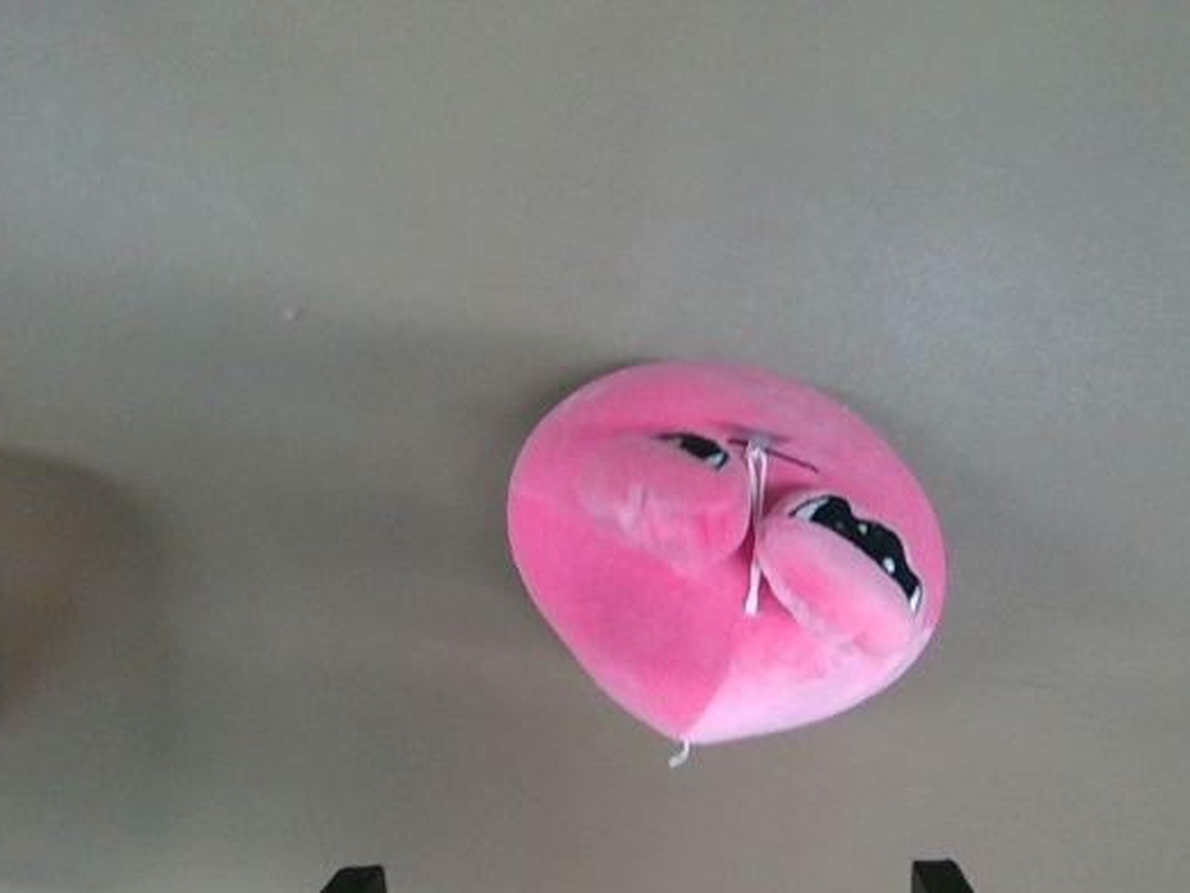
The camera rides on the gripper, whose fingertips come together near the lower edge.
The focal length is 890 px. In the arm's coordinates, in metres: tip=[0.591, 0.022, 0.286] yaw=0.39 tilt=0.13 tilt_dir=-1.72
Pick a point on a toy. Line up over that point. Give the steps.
Toy: at (728, 548)
Spot straight below the gripper: (700, 637)
Error right in the picture ~ 0.010 m
Error up in the picture ~ 0.036 m
Picture right, in the arm's axes = (cos(yaw), sin(yaw)) = (cos(0.39), sin(0.39)) = (0.925, 0.380)
Picture up, in the arm's axes = (-sin(yaw), cos(yaw)) = (-0.380, 0.925)
Move = error right * picture right + error up * picture up = 0.010 * (0.925, 0.380) + 0.036 * (-0.380, 0.925) = (-0.004, 0.037) m
New position = tip + move = (0.591, 0.022) + (-0.004, 0.037) = (0.587, 0.059) m
Length of the move = sqrt((-0.004)**2 + 0.037**2) = 0.037 m
Already lined up (within 0.02 m)? 0.037 >= 0.02, so no
